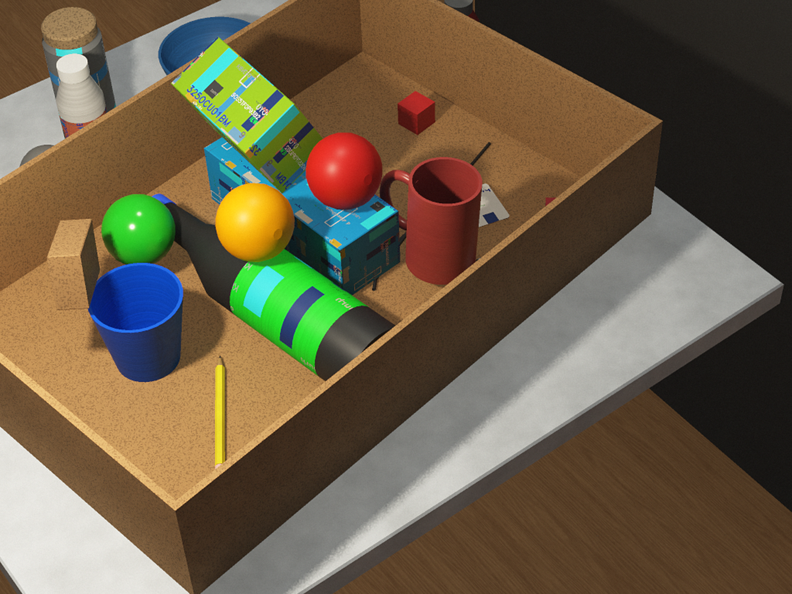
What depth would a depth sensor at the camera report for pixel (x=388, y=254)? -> 1.48m
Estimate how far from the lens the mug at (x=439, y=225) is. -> 1.41m
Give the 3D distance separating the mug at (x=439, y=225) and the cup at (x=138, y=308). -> 0.29m
